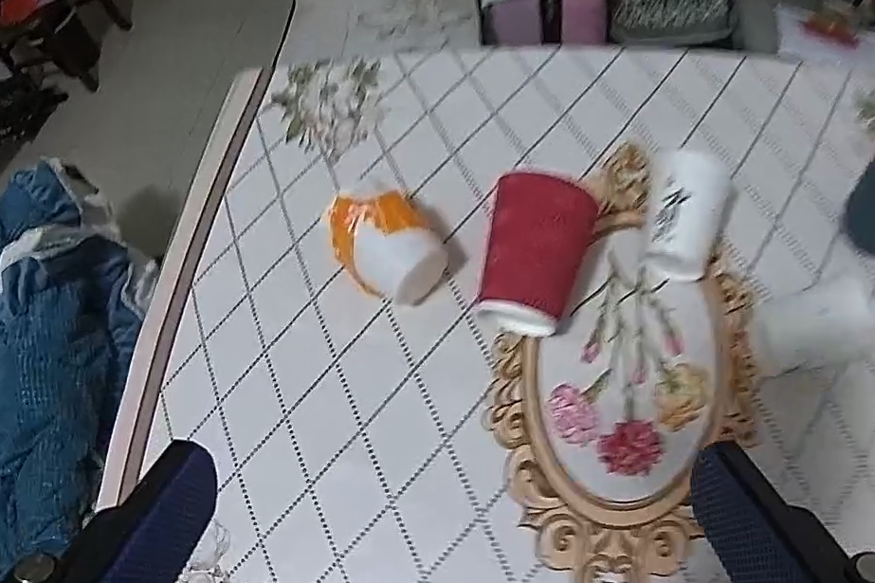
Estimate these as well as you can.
Looking from the camera, where would a wedge on the tall white cup located at [684, 215] stop it from drifting sideways into the red cup located at [535, 244], left or right? -> Left
If a robot sorting these two by position mixed up its rule and ordered them left-to-right instead of right-to-left, which comes first, the red cup located at [535, 244] or the tall white cup located at [684, 215]? -> The red cup
Sweeping sideways from the photo's centre, which direction gets you to the edge without ever passing the small white cup located at [817, 319], right or left? -> Left
